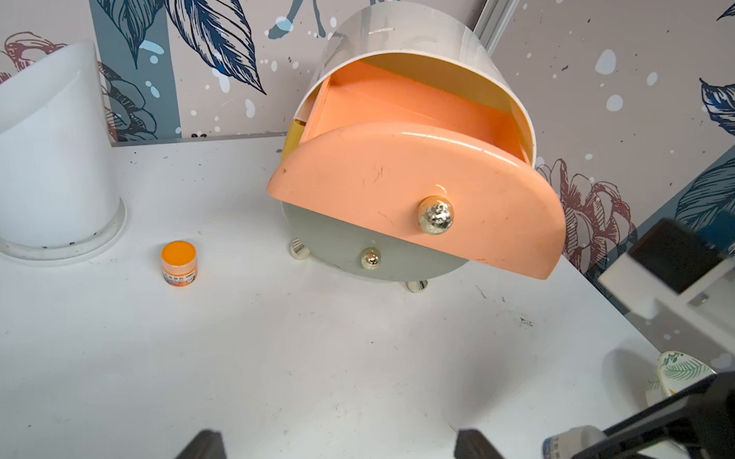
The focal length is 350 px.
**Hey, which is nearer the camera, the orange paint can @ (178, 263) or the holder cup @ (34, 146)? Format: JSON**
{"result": "holder cup"}

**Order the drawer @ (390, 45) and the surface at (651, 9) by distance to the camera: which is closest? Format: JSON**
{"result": "drawer @ (390, 45)"}

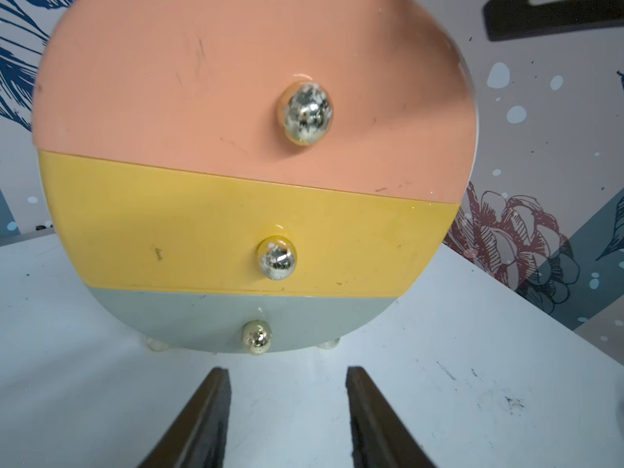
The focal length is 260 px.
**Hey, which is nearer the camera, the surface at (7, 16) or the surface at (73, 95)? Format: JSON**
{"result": "surface at (73, 95)"}

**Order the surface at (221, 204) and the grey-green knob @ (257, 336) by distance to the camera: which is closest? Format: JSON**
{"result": "surface at (221, 204)"}

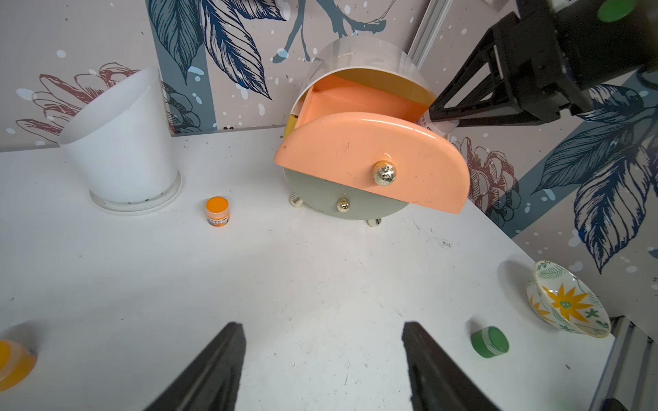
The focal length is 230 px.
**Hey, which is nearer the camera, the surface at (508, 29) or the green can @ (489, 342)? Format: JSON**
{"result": "surface at (508, 29)"}

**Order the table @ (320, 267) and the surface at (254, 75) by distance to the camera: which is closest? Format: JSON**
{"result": "table @ (320, 267)"}

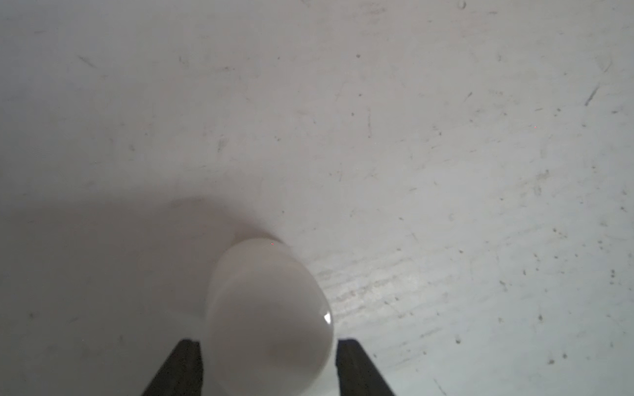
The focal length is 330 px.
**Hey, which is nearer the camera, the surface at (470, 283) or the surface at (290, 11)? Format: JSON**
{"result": "surface at (290, 11)"}

